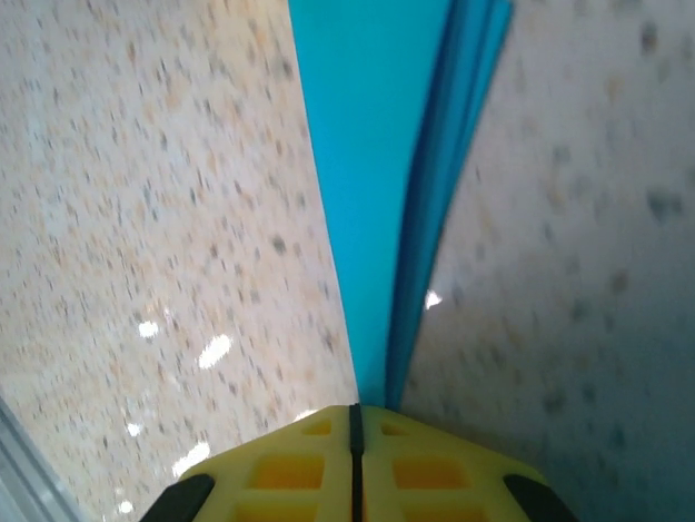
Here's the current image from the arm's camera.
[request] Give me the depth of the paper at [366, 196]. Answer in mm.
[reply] 80 millimetres
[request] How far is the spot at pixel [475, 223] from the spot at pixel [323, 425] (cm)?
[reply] 4.5 centimetres
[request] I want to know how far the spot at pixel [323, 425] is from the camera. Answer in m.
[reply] 0.080 metres
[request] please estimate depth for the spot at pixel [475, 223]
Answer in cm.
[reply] 7.2 centimetres
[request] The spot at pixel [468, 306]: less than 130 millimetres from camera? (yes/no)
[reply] yes
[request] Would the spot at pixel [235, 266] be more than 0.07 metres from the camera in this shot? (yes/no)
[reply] yes
